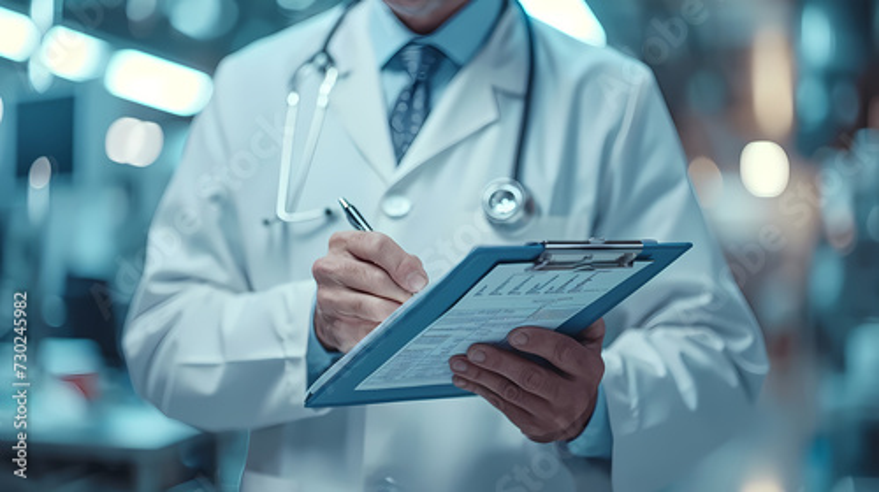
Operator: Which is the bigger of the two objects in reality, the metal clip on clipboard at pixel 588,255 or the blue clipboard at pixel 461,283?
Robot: the blue clipboard
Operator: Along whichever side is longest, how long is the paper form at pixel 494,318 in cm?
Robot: approx. 28.3 centimeters
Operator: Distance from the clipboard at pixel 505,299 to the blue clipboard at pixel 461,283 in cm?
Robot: approx. 7.4 centimeters
